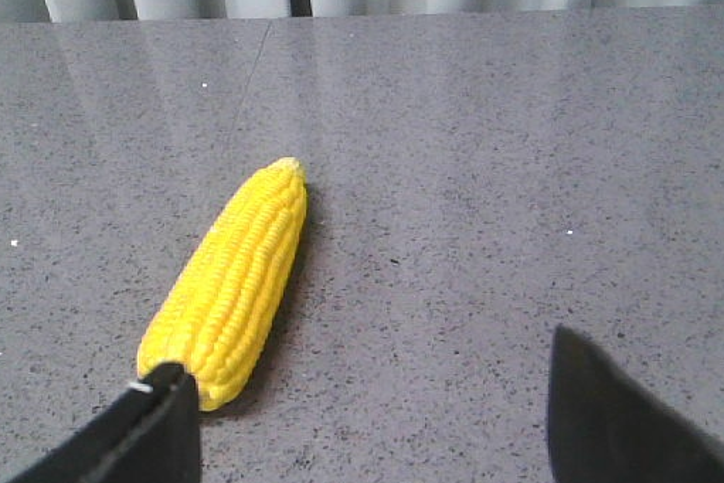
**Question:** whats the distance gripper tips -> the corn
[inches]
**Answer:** 7.9 inches

